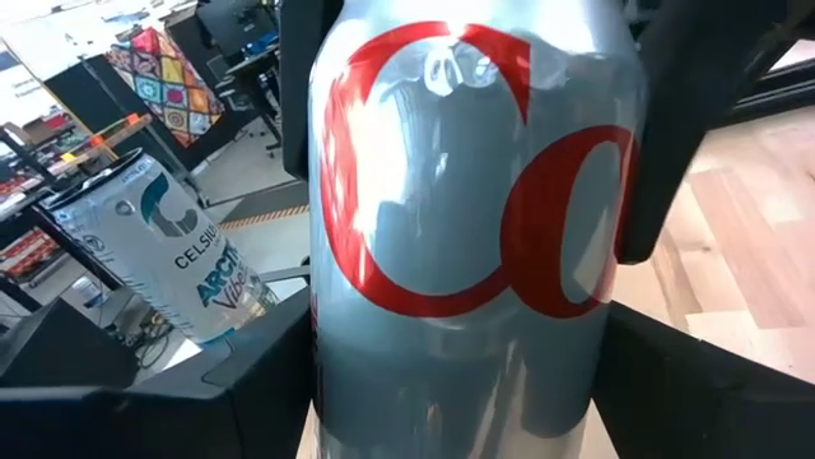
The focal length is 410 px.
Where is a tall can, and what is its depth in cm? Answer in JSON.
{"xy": [476, 96], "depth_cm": 5.8}
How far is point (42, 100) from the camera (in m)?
4.11
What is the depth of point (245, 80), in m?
3.85
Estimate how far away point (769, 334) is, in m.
0.30
